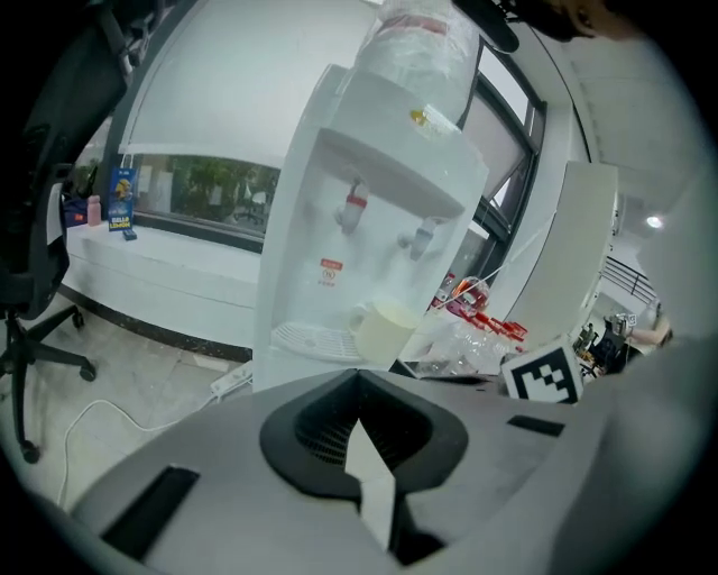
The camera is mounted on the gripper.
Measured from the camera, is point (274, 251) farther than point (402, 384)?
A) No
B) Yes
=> B) Yes
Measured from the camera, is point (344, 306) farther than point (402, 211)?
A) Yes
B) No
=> A) Yes
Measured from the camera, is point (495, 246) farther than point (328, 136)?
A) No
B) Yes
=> B) Yes
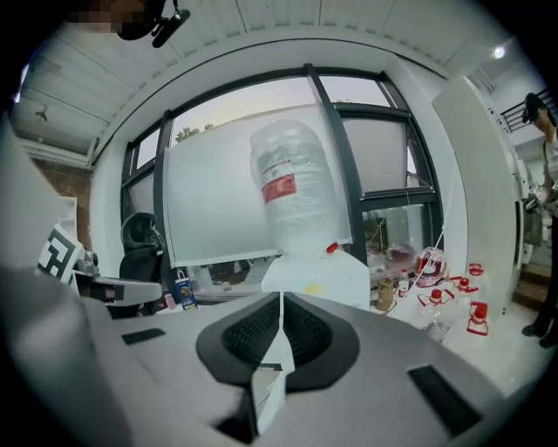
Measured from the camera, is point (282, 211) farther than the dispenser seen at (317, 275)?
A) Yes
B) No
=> A) Yes
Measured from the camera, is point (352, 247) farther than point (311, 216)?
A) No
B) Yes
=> B) Yes
